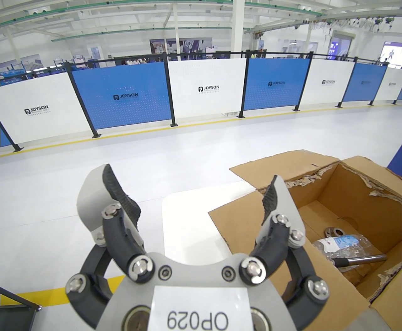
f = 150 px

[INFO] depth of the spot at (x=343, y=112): 3.5m
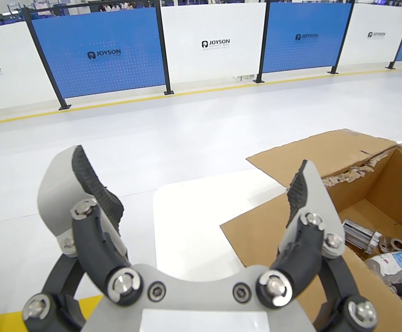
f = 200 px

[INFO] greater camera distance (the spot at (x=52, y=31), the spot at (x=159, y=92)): The spot at (x=159, y=92)
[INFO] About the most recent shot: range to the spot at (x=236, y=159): 1.6m
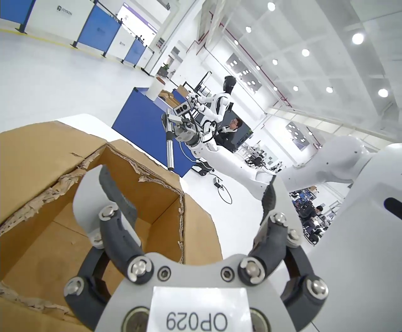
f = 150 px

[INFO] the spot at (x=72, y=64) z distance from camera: 2.5m
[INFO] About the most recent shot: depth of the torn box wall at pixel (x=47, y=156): 0.2m
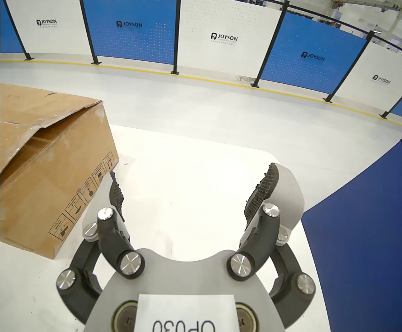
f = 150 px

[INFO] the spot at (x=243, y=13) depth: 1.9m
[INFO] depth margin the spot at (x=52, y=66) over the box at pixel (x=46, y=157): 2.1m
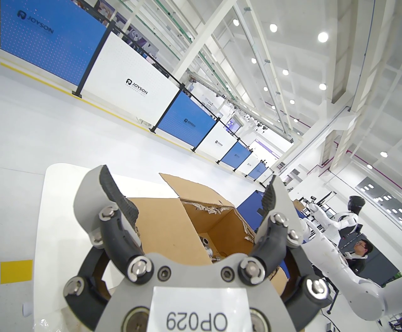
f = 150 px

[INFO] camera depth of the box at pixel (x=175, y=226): 0.3m
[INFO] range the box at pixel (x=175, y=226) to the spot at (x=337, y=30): 6.5m
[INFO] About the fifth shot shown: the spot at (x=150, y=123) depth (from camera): 3.1m
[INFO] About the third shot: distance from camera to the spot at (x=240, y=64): 6.9m
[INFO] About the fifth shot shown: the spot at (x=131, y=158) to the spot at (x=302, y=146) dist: 7.5m
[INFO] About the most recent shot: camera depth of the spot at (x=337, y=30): 3.6m
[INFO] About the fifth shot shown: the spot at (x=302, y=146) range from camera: 6.7m
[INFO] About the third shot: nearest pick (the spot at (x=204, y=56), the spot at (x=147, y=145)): The spot at (x=147, y=145)
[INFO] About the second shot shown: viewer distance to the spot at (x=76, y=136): 2.0m
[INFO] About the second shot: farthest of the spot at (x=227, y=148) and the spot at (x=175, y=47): The spot at (x=175, y=47)
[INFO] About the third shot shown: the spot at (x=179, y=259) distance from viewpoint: 0.3m
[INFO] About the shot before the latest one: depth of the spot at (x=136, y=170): 0.4m
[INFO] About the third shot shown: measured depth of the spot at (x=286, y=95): 7.2m
